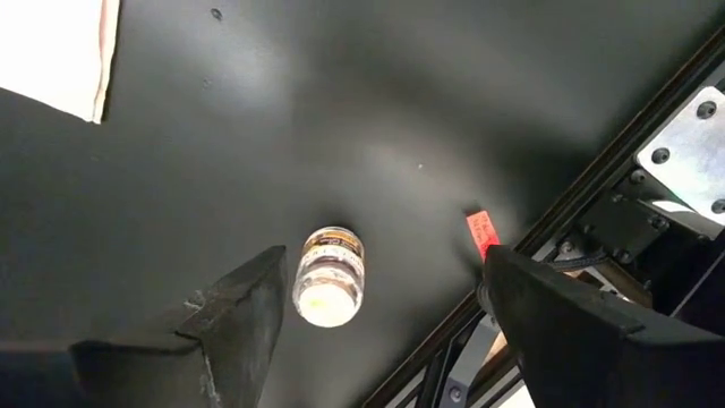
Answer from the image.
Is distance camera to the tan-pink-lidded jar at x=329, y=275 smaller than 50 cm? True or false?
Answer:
True.
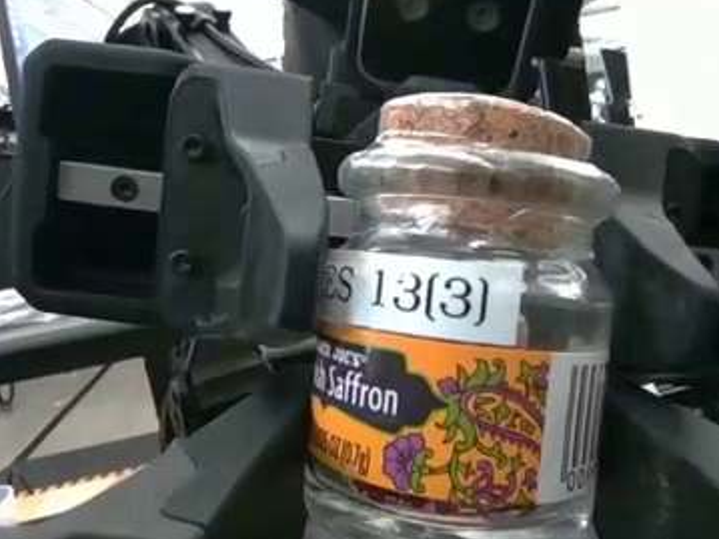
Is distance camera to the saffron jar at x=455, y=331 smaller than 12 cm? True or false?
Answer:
True.
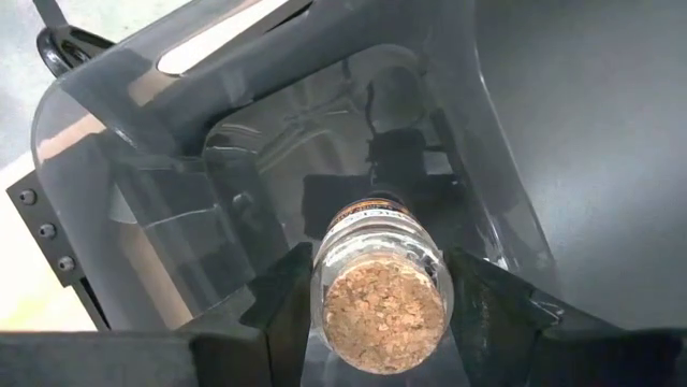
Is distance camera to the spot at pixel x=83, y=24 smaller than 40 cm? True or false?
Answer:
True.
